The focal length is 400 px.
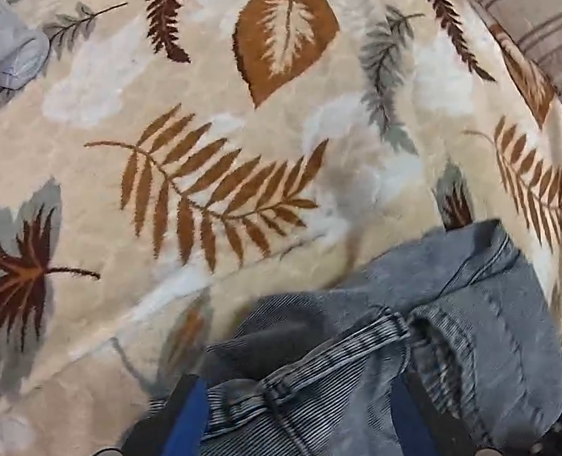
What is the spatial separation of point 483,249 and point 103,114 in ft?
1.039

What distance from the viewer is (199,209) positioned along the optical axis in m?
0.278

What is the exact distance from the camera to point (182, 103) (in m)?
0.307

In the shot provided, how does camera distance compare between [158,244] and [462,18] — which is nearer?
[158,244]

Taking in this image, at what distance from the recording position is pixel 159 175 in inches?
11.05

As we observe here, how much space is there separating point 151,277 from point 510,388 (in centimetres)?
26.6

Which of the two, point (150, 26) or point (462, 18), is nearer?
point (150, 26)

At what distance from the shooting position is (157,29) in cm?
33.0

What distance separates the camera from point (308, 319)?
231 millimetres

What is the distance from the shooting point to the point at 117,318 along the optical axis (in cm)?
23.7

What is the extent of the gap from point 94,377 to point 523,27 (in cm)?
58.9

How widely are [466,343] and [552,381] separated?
0.125 metres

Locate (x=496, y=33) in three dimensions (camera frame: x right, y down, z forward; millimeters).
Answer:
(278, -269, 426)

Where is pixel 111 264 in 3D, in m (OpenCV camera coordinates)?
(-0.115, 0.022, 0.251)

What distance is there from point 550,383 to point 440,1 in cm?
46.7

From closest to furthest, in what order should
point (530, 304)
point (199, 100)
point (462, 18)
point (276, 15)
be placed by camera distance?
1. point (530, 304)
2. point (199, 100)
3. point (276, 15)
4. point (462, 18)

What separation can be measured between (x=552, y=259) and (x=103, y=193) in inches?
16.00

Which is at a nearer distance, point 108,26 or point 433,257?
point 433,257

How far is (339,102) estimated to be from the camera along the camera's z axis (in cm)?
31.4

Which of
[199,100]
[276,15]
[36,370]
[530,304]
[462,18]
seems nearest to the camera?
[36,370]

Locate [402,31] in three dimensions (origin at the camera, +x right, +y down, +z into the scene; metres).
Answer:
(0.131, -0.223, 0.390)

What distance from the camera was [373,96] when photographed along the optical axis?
314 mm

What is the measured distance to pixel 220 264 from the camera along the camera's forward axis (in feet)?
0.859
